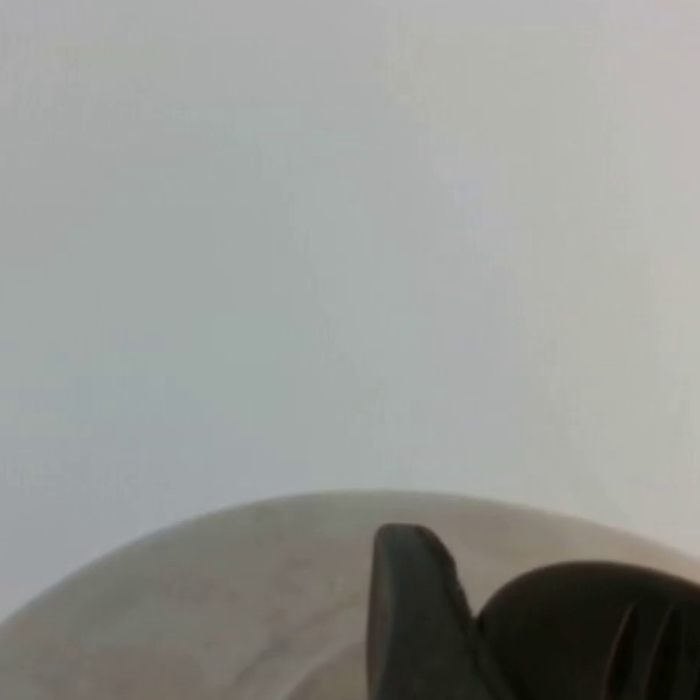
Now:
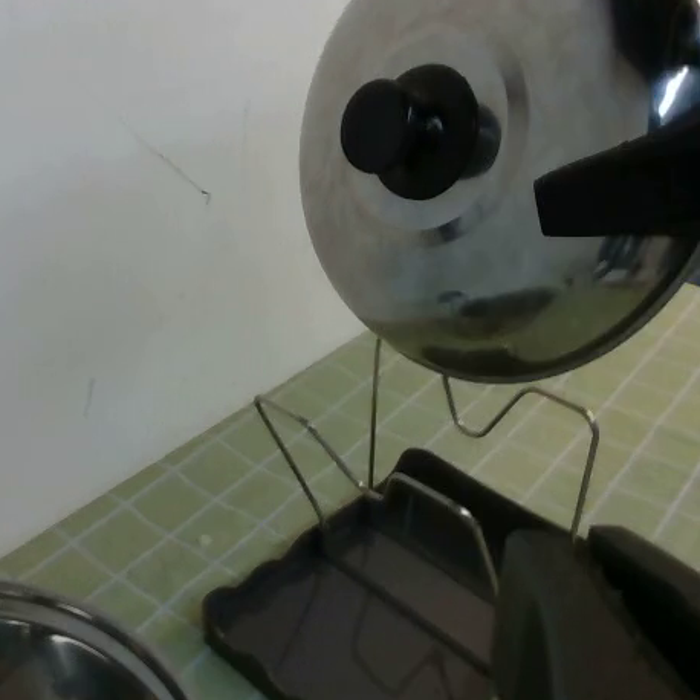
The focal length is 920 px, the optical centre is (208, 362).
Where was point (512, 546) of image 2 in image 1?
on the gripper
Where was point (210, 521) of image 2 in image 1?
out of view
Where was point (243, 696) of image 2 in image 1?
out of view
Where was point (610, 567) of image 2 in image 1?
on the gripper
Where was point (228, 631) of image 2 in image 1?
out of view
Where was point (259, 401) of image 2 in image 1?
out of view
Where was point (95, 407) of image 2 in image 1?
out of view
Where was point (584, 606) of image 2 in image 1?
on the gripper
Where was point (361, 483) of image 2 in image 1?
out of view
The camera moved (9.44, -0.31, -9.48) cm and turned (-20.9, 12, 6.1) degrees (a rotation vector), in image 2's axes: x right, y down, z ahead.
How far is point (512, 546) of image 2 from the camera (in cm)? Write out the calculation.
Same point in image 1: it moves with the camera, so can't triangulate
Estimated depth ≈ 10.9 cm
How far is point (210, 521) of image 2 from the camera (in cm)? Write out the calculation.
Same point in image 1: out of view, so can't triangulate
Estimated depth ≈ 65.6 cm
